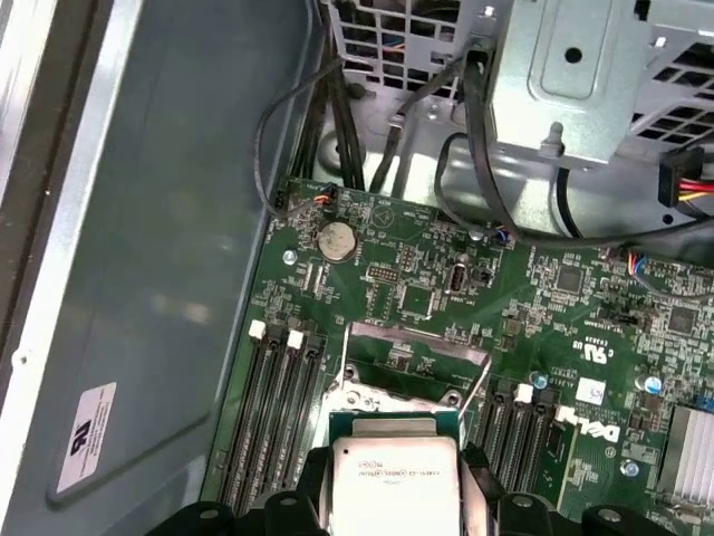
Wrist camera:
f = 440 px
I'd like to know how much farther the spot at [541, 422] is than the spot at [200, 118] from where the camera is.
6.5 cm
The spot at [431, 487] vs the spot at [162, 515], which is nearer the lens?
the spot at [431, 487]
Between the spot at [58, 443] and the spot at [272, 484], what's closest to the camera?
the spot at [58, 443]
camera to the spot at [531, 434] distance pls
22.1 cm
